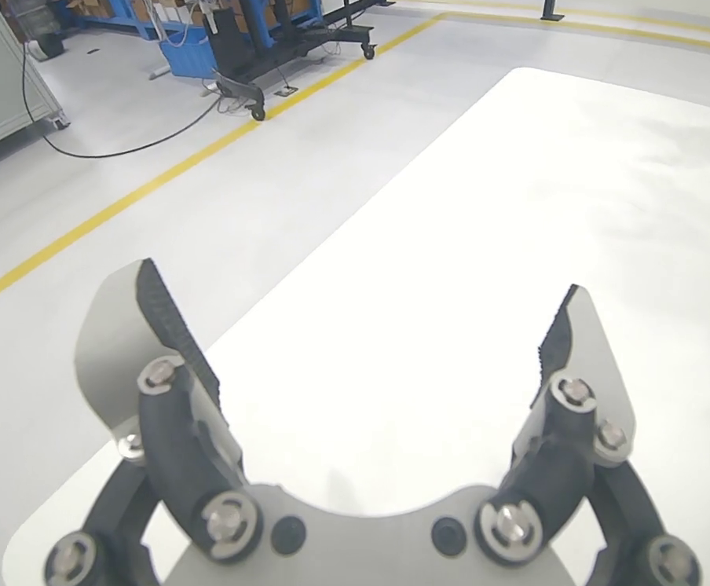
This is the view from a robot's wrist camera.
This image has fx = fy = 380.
**I'd like the distance from the camera to the point at (x=441, y=18). Answer in feet. Leave out the unit.**
9

**What depth does the camera see the point at (x=692, y=93) at (feet)? Leave out the unit.**
5

**does the point at (x=409, y=266) sit closer to the lens than the point at (x=286, y=210) does**
Yes.

**Farther one, the point at (x=25, y=237) or the point at (x=583, y=312)?**
point at (x=25, y=237)

**Estimate, in the real 3D scene, the distance from the point at (x=692, y=93) to the point at (x=441, y=18). Answer in feet. Leave out the unit.**
6

**How far is the point at (x=650, y=485) away from the point at (x=409, y=266) (feet)? Leave out the unit.**
1

